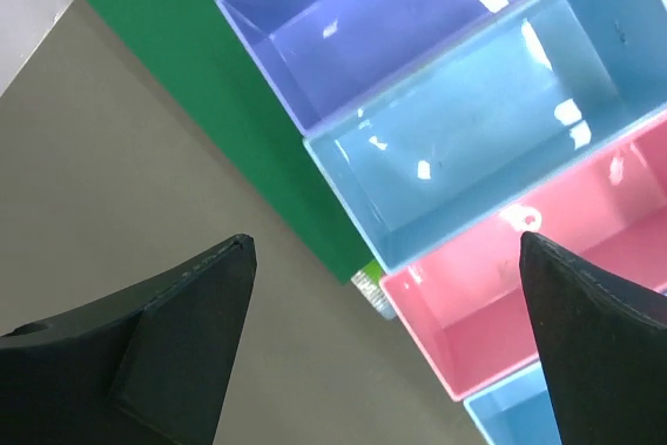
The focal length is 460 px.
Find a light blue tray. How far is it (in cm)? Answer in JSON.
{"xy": [578, 62], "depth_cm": 26.3}
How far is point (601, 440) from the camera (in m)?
0.092
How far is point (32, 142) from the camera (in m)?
0.360
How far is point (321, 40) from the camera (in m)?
0.265
